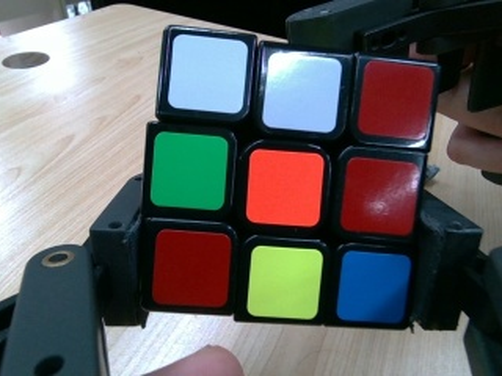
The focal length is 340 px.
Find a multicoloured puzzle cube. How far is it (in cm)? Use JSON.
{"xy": [289, 137], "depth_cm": 7.6}
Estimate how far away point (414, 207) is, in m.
0.077
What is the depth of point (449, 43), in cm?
11.3
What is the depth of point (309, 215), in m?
0.077
